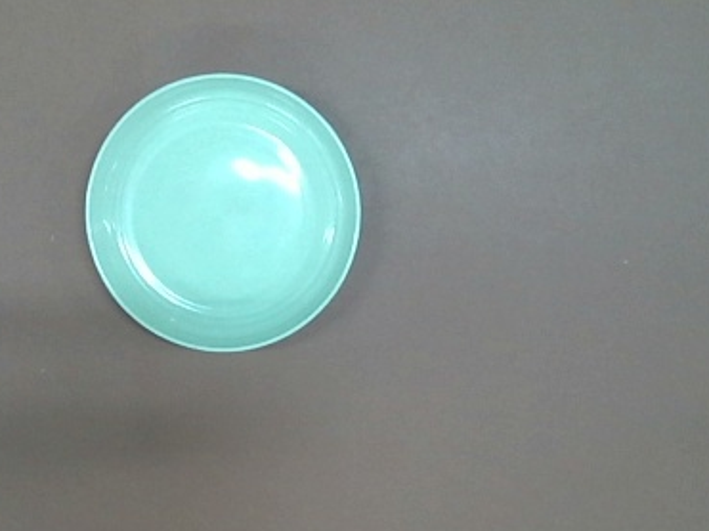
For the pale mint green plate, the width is 198 mm.
